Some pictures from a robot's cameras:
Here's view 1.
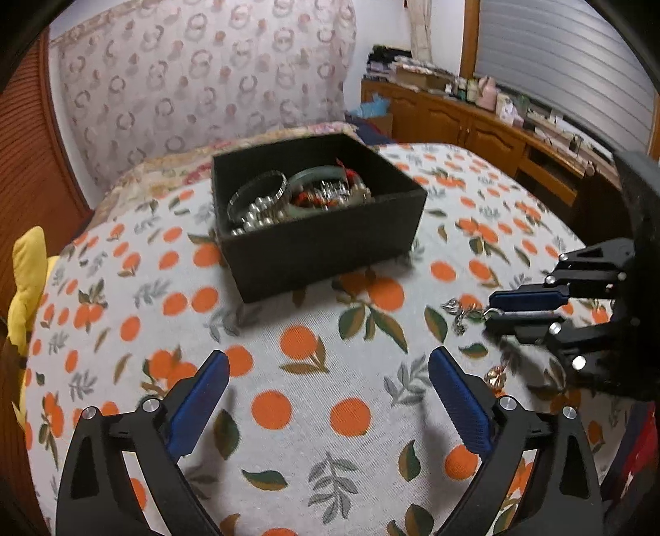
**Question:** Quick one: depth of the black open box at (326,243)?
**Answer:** 146 mm

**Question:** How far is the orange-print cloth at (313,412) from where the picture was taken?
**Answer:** 118 mm

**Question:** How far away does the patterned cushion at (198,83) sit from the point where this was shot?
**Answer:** 1208 mm

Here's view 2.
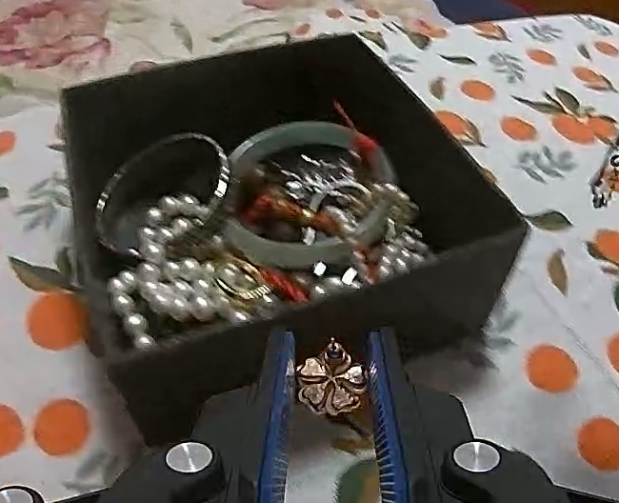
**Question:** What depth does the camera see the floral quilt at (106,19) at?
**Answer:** 953 mm

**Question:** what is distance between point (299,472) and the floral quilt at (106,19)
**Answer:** 985 mm

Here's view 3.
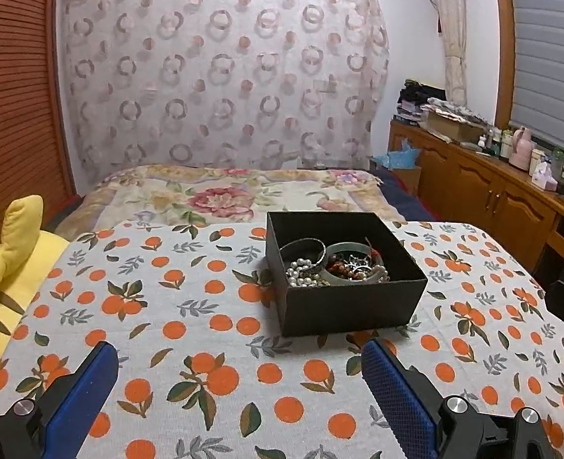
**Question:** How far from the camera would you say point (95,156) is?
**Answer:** 1866 mm

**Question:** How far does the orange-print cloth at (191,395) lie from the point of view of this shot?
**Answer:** 190 mm

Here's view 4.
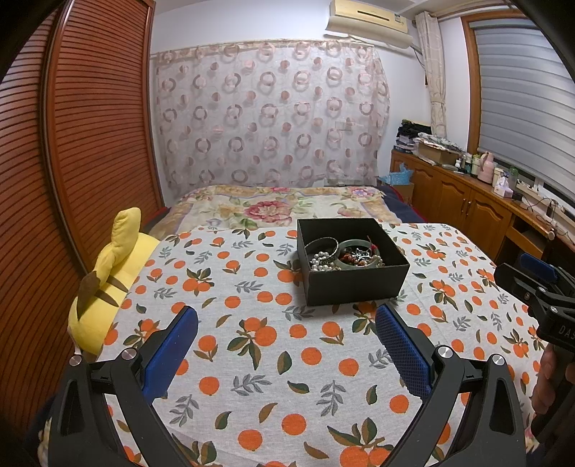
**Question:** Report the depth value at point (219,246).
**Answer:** 382 mm

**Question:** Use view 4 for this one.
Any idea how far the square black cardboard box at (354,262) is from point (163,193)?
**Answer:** 2300 mm

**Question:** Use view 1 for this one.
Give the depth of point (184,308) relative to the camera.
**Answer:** 155 mm

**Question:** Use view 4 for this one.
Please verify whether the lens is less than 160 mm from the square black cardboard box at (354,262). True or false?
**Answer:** False

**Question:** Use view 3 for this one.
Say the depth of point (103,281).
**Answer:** 287 mm

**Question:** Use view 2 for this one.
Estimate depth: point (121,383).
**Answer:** 142 mm

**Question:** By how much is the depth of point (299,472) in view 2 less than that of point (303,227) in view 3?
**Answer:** 163 mm

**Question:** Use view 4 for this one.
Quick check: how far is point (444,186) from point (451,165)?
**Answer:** 219 mm

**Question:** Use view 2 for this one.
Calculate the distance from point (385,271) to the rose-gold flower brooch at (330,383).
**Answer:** 83 mm

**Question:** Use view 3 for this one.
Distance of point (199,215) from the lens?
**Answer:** 1031 mm

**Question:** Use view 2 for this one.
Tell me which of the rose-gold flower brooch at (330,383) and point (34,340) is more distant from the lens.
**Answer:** Point (34,340)

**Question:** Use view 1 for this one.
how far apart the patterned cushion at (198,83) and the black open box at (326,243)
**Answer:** 1982 mm

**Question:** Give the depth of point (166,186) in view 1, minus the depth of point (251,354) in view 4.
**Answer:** 633 mm

